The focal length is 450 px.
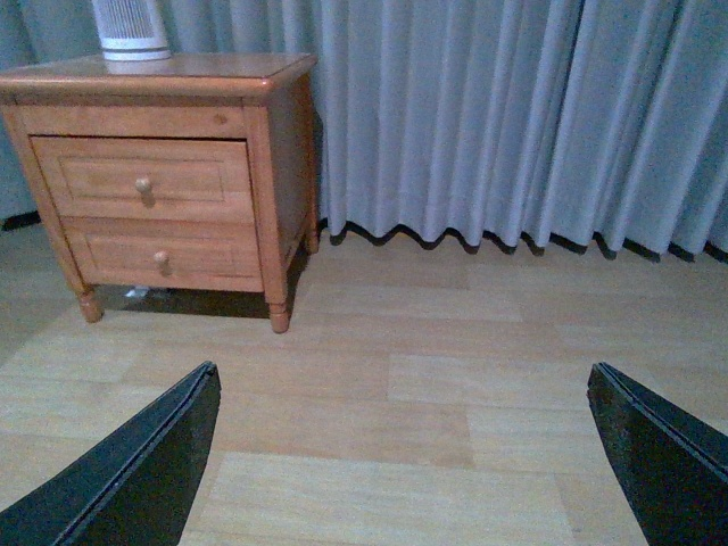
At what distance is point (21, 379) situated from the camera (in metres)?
0.844

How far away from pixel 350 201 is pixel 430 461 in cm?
73.3

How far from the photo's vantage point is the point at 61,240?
0.844 meters

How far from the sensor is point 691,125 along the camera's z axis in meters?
1.018

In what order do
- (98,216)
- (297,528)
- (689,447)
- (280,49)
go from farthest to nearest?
1. (280,49)
2. (98,216)
3. (297,528)
4. (689,447)

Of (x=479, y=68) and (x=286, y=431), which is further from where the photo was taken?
(x=479, y=68)

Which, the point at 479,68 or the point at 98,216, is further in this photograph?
the point at 479,68

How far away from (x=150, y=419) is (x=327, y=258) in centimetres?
117.4

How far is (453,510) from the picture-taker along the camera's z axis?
63.6 cm

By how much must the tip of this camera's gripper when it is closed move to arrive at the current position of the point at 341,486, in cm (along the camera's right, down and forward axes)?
(-4.1, 28.5, 56.6)

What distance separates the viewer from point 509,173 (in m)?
1.148

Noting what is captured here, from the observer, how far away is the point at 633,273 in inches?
46.97

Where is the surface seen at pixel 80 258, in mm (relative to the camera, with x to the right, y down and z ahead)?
(-547, -38, 865)

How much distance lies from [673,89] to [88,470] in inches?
50.42

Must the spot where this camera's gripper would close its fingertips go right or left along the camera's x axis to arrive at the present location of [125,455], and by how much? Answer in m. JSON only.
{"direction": "left", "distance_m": 0.045}

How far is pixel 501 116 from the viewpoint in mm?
1059

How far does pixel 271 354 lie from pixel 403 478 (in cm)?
37.7

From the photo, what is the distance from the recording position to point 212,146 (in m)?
0.749

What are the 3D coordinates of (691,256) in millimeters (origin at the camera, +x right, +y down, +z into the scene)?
(919, -62, 1262)

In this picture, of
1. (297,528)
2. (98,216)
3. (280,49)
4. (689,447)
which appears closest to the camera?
(689,447)

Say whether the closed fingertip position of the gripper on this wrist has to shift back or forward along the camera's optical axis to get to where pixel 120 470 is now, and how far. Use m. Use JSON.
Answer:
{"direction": "back", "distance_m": 0.033}

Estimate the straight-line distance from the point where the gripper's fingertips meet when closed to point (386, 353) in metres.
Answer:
0.842

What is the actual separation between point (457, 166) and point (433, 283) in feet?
0.992

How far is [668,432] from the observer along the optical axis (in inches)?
3.05

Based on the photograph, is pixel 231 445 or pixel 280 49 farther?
pixel 280 49

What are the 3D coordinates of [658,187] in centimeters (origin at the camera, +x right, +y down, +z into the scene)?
(74.1, -23.1, 113.3)

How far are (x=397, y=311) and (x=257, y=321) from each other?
1.048 ft
